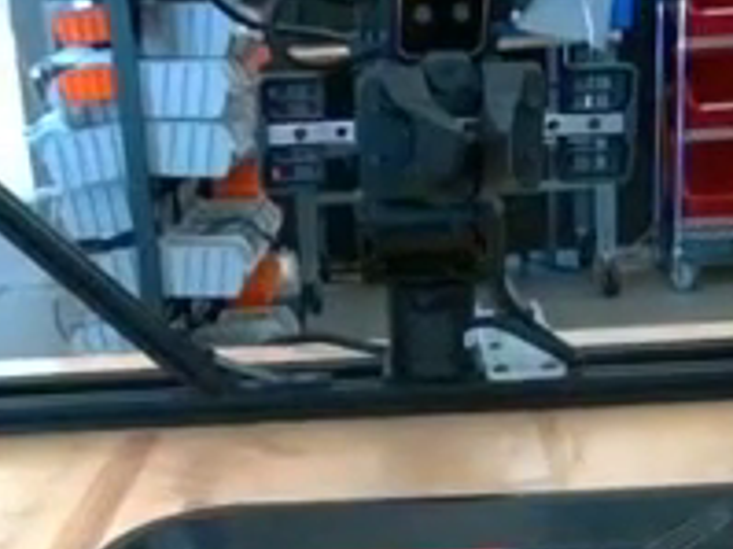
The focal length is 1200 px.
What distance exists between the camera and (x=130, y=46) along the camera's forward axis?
3043 millimetres

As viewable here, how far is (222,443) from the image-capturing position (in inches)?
28.33

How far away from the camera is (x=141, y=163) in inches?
123.70

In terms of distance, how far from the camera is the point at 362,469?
0.663 metres

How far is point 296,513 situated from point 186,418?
8.71 inches

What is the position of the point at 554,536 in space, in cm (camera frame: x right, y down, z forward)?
(8.6, 12.1, 53.8)

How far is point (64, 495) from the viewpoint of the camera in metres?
0.650

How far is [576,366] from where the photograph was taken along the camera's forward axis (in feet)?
2.529

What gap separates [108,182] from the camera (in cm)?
318.5

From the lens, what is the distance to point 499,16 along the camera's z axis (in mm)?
615

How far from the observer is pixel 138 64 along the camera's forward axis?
308.2cm

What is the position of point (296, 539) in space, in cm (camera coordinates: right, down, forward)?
(-3.4, 12.6, 54.7)

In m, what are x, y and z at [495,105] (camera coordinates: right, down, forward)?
(0.061, -0.080, 0.589)

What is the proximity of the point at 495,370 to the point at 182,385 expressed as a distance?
0.207 m
